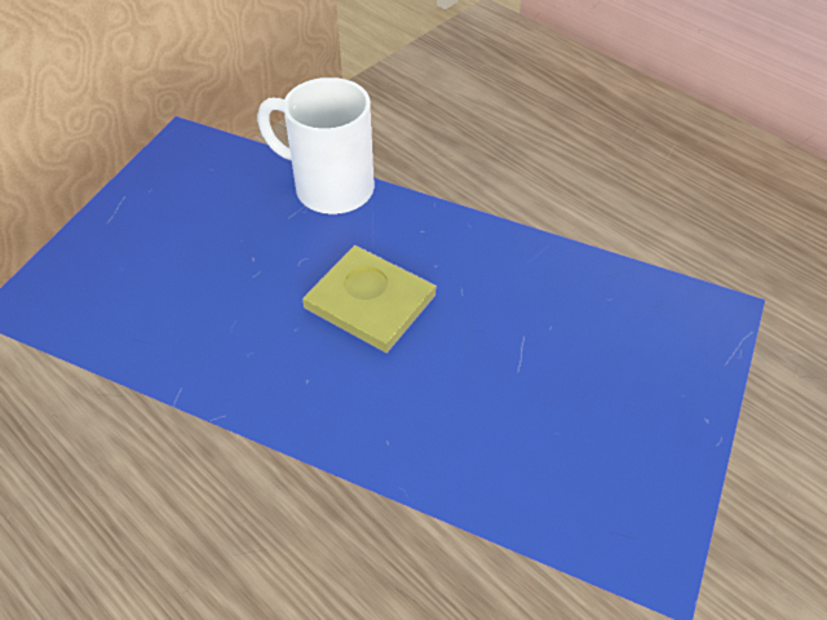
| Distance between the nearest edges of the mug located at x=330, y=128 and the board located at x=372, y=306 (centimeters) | 5.2 centimetres |
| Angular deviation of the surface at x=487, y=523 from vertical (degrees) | 90° |
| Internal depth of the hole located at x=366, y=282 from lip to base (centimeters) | 0.4 centimetres |
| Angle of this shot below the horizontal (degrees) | 51° |
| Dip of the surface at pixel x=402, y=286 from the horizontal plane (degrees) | 0° |
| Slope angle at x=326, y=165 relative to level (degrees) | 90° |
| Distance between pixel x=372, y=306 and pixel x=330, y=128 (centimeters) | 14.8 centimetres |
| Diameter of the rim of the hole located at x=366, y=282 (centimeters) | 3.5 centimetres |
